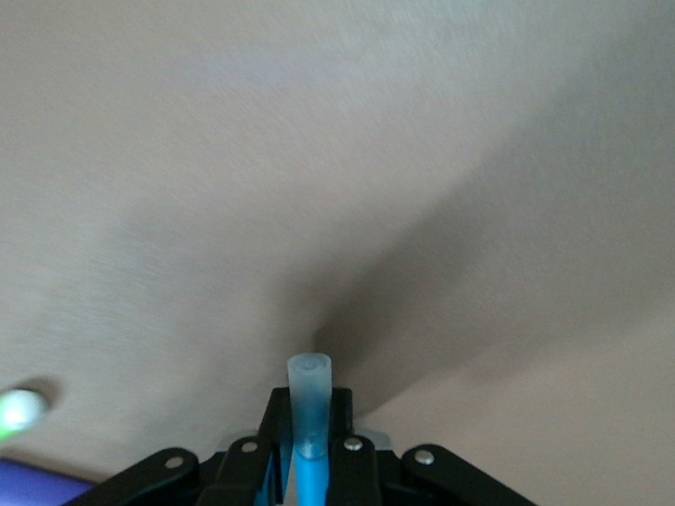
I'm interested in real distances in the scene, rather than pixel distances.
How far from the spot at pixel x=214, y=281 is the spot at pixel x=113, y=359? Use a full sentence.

In the real scene, the spot at pixel x=113, y=359 and the spot at pixel x=214, y=281 are separated by 2.0 inches, point to point.

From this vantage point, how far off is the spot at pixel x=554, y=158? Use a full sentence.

The estimated depth of the spot at pixel x=554, y=158 from the camera is 5.5 inches.

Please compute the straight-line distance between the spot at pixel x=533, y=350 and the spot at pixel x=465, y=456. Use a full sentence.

The distance separating the spot at pixel x=533, y=350 and the spot at pixel x=465, y=456 is roughly 2.1 inches.

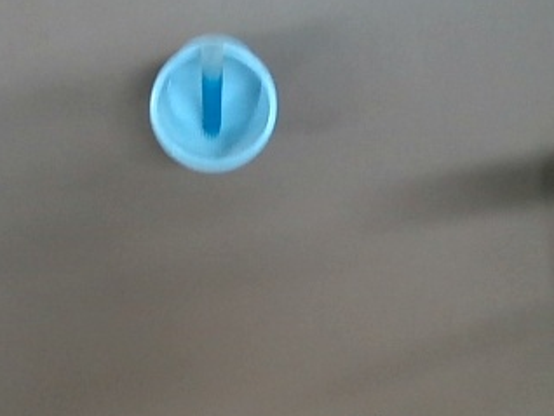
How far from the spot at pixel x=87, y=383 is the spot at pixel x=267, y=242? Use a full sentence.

In the real scene, the spot at pixel x=267, y=242 and the spot at pixel x=87, y=383 are separated by 8.9 inches, point to point.

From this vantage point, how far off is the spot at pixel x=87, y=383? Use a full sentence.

The estimated depth of the spot at pixel x=87, y=383 from the camera is 25.3 inches.

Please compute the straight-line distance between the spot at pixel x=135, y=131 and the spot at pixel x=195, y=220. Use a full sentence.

The distance separating the spot at pixel x=135, y=131 and the spot at pixel x=195, y=220 is roughly 3.8 inches.

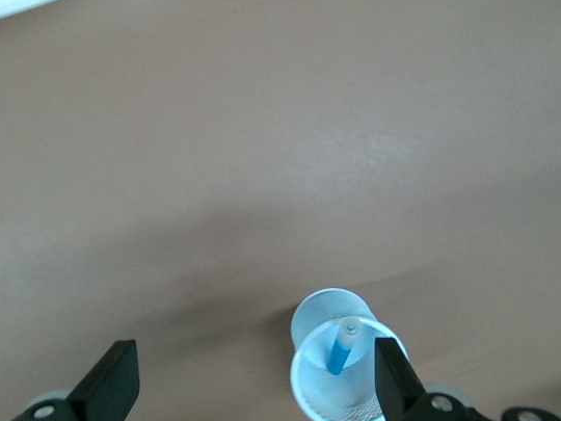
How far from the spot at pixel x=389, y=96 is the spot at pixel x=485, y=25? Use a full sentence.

In the real scene, the spot at pixel x=485, y=25 and the spot at pixel x=389, y=96 are separated by 4.7 inches, point to point.

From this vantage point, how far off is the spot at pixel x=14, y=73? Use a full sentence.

The estimated depth of the spot at pixel x=14, y=73 from the camera is 15.4 inches.

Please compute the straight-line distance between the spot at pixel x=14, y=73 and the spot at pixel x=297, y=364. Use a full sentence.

The distance separating the spot at pixel x=14, y=73 and the spot at pixel x=297, y=364 is roughly 15.1 inches.

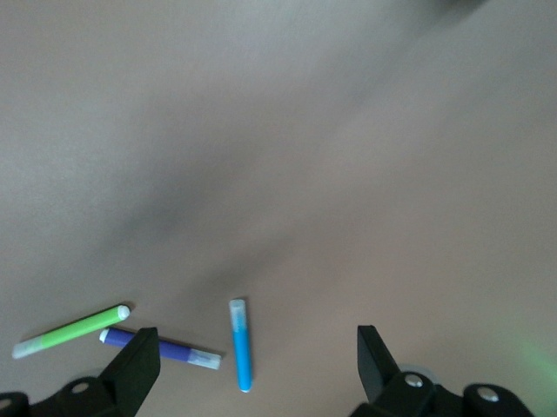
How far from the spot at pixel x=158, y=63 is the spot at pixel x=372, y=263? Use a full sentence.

In the real scene, the spot at pixel x=372, y=263 and the spot at pixel x=158, y=63 are separated by 10.8 inches, point to point.

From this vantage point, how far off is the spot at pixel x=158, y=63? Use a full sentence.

The estimated depth of the spot at pixel x=158, y=63 from the camera is 10.3 inches.

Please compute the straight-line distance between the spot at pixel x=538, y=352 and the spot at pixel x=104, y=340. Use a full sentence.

The distance separating the spot at pixel x=538, y=352 and the spot at pixel x=104, y=340 is roughly 20.9 inches.

